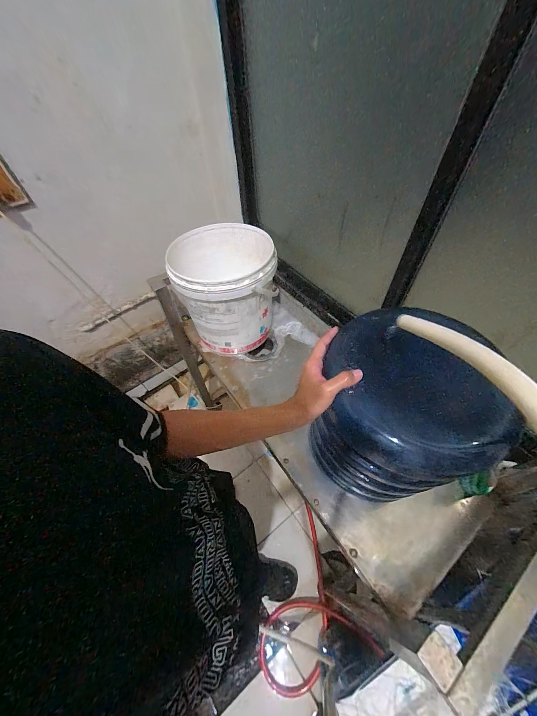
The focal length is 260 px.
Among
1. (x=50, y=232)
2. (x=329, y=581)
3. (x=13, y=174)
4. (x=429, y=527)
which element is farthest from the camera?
(x=329, y=581)

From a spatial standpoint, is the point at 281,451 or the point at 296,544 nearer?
the point at 281,451

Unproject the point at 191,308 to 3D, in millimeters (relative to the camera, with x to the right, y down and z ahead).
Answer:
(-223, -146, 747)

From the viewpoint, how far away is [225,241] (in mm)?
817

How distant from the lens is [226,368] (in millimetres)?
856

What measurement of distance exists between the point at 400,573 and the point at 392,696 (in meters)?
0.221

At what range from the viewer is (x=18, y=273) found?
934mm

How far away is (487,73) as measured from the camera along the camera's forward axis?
0.359 m

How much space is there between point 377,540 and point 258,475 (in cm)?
81.6

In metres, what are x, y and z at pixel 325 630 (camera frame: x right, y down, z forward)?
(0.208, 1.006, 0.997)

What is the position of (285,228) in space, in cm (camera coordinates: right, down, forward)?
(5.8, -46.6, 92.5)

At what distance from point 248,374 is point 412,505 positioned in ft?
1.793

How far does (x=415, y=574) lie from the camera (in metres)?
0.549

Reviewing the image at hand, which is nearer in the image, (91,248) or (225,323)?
(225,323)

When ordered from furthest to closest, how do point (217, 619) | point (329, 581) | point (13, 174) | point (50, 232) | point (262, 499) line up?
point (262, 499) → point (329, 581) → point (50, 232) → point (13, 174) → point (217, 619)

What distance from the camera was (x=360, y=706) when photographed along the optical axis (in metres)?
0.517

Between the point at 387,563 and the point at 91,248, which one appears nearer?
the point at 387,563

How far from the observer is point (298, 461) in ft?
2.265

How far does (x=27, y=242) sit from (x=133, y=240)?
32.3 centimetres

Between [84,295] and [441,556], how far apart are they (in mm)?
1425

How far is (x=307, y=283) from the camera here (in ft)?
3.332

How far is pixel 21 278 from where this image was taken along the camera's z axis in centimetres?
95.3

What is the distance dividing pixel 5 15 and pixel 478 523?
145.0 cm
